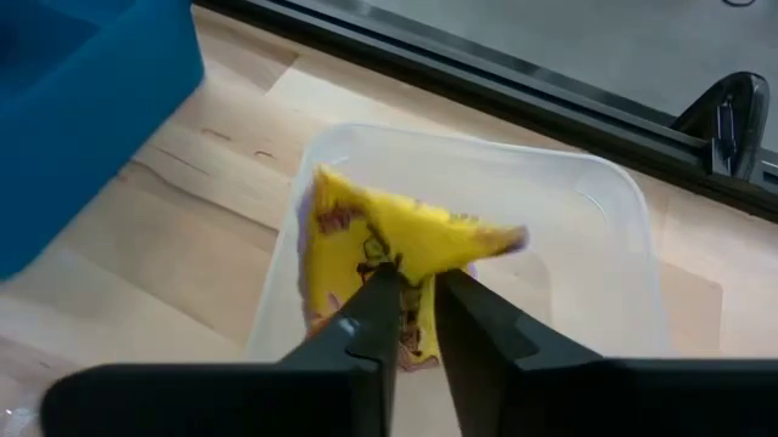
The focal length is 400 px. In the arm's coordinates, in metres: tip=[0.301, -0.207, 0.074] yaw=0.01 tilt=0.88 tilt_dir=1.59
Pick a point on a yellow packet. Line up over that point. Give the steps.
Yellow packet: at (376, 231)
Going straight down, the gripper lands at: (426, 283)
Offset right in the picture ≈ -0.014 m
Offset up in the picture ≈ 0.009 m
Picture right, in the arm's axes = (cos(yaw), sin(yaw)) = (cos(0.01), sin(0.01)) = (1.000, 0.010)
Picture up, in the arm's axes = (-sin(yaw), cos(yaw)) = (-0.010, 1.000)
Move = offset right × picture right + offset up × picture up = -0.014 × (1.000, 0.010) + 0.009 × (-0.010, 1.000) = (-0.014, 0.009) m
New position = tip + move = (0.301, -0.207) + (-0.014, 0.009) = (0.287, -0.198) m
Distance to move = √((-0.014)² + 0.009²) = 0.017 m
Lined up before moving (within 0.02 m)? 0.017 < 0.02, so yes
